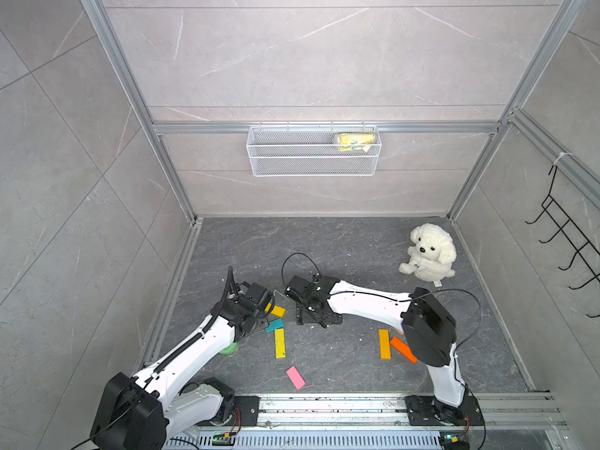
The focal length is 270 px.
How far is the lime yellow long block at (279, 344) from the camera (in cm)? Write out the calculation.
Opposite edges: (279, 328), (279, 359)
Real span ≈ 9.3 cm
Span in pixels = 359 - 328 = 31 px
Depth = focal length · real span / span in pixels = 270 · 9.3 / 31 = 81.0 cm
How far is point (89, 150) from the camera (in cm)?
69.4
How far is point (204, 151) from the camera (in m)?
1.027
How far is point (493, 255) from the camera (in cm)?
100.5
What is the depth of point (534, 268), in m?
0.844
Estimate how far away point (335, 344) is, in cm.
87.6
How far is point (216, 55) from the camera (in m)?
0.785
